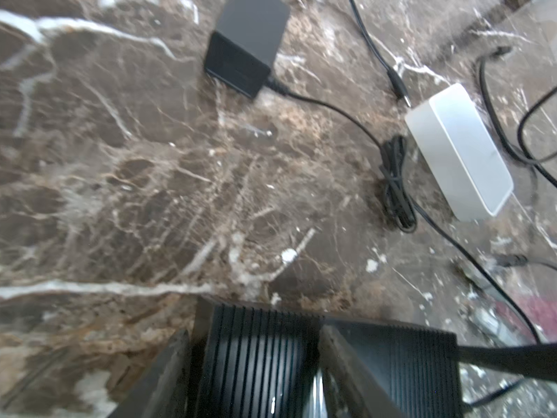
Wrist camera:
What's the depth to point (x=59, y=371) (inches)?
~3.0 inches
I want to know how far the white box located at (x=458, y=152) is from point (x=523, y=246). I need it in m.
~0.153 metres
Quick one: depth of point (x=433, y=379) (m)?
~0.125 metres
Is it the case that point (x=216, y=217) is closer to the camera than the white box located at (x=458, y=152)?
yes
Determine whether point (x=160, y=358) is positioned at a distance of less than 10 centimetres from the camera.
yes
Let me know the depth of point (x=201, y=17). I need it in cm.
~13.8 centimetres
